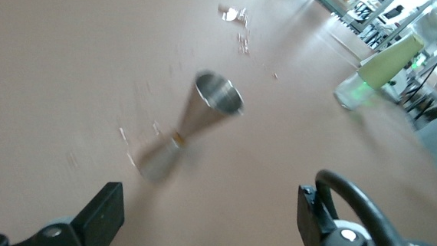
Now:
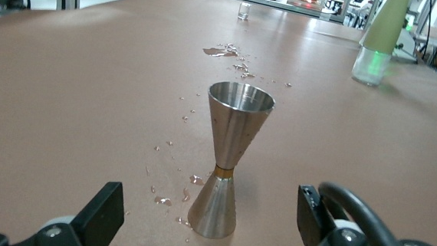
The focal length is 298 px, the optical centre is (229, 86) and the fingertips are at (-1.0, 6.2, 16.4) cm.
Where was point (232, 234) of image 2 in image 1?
[168, 185]
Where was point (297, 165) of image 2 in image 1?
[245, 154]
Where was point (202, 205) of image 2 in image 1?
[152, 154]
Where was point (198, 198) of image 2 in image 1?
[151, 148]
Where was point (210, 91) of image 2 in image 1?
[196, 78]
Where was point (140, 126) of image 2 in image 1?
[130, 58]
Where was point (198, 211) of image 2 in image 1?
[146, 157]
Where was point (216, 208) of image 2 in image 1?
[162, 160]
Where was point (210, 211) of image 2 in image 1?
[155, 162]
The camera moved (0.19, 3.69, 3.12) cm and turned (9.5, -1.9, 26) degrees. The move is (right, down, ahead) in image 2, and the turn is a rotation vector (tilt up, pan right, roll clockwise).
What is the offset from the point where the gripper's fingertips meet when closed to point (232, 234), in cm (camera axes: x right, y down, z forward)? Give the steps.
In image 1: (168, 185)
Lens distortion: small
Without the rotation = (168, 185) rotated by (-9.5, 1.9, -26) degrees = (238, 258)
Disparity in y = 258 - 234 = 24 px
Pixels from centre = 258 - 86 = 172 px
Depth = (focal length * move down - pixels from centre * move ahead) / disparity = (298 * 3.69 - 172 * 3.12) / 24 = (1099.62 - 536.64) / 24 = 562.98 / 24 = 23.5 cm
Right of the camera = (x - centre x) * depth / focal length = (232 - 229) * 23.5 / 298 = 0.2 cm
Down from the camera = (y - centre y) * depth / focal length = (234 - 86) * 23.5 / 298 = 11.7 cm
Offset = (right, down, depth) - fingertips = (0.2, 11.7, 23.5) - (-1.0, 6.2, 16.4) = (1.2, 5.5, 7.1) cm
Between the fingers? no
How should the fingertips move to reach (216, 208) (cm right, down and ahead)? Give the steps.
In image 1: (162, 160)
Lens distortion: small
Without the rotation = (162, 160) rotated by (-9.5, 1.9, -26) degrees = (221, 235)
Disparity in y = 235 - 208 = 27 px
Pixels from centre = 235 - 86 = 149 px
Depth = (focal length * move down - pixels from centre * move ahead) / disparity = (298 * 3.69 - 149 * 3.12) / 27 = (1099.62 - 464.88) / 27 = 634.74 / 27 = 23.5 cm
Right of the camera = (x - centre x) * depth / focal length = (216 - 229) * 23.5 / 298 = -1.0 cm
Down from the camera = (y - centre y) * depth / focal length = (208 - 86) * 23.5 / 298 = 9.6 cm
Offset = (right, down, depth) - fingertips = (-1.0, 9.6, 23.5) - (-1.0, 6.2, 16.4) = (0.0, 3.4, 7.1) cm
Between the fingers? no
